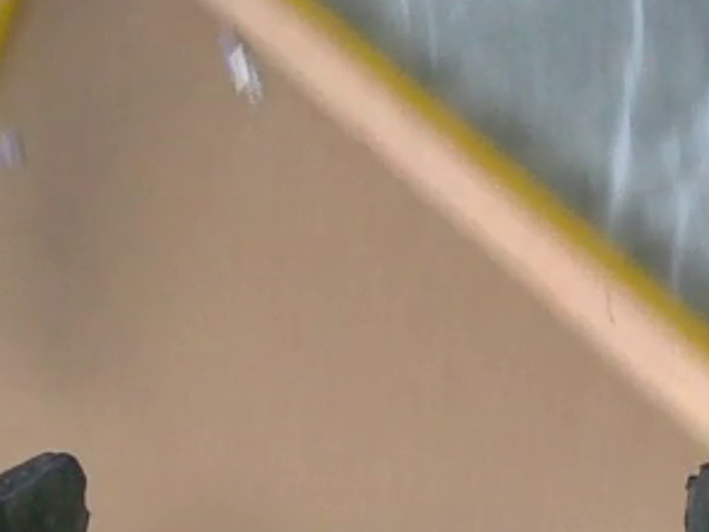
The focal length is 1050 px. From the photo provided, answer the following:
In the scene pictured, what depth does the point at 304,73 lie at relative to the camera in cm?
33.1

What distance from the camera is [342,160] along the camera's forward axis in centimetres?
33.0

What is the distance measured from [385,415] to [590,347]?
7.6cm

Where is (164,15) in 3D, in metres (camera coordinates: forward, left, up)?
(0.372, 0.064, 0.085)

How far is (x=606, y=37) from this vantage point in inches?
10.86

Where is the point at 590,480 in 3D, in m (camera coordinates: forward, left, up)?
(0.288, -0.067, -0.061)

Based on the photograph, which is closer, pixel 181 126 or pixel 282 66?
pixel 282 66

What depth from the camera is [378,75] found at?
313mm

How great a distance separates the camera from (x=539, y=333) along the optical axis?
0.294 meters

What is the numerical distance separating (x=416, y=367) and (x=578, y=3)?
0.116m

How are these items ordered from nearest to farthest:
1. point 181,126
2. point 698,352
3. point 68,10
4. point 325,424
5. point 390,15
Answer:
point 698,352 < point 390,15 < point 325,424 < point 181,126 < point 68,10

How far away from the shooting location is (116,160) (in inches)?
15.60

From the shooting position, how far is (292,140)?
342 mm

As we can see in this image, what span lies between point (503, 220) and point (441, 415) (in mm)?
65

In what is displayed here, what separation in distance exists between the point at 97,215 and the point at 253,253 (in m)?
0.081

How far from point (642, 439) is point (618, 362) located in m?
0.022

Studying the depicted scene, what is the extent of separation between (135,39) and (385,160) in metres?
0.117

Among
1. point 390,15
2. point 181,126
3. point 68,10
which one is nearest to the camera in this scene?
point 390,15

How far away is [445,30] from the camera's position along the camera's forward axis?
306 millimetres

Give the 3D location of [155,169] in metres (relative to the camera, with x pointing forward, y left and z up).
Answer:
(0.384, 0.071, 0.034)

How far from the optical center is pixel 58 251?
0.424 m

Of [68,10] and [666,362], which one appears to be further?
[68,10]

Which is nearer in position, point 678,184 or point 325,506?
point 678,184
